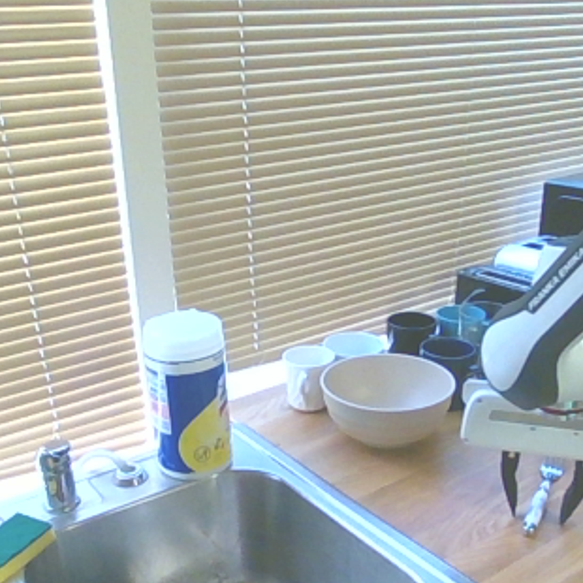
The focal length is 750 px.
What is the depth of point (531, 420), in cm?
83.8
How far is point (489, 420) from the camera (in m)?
0.853
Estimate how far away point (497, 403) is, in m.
0.840
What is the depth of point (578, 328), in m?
0.598
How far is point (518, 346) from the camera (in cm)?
65.7
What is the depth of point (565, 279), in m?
0.597
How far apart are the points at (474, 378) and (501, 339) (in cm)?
18.7
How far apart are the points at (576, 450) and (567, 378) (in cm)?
21.4
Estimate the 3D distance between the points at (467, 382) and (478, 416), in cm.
4.1
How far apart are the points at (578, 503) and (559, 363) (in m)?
0.303
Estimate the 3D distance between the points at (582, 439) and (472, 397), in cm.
12.3
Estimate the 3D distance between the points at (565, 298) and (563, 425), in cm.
27.9
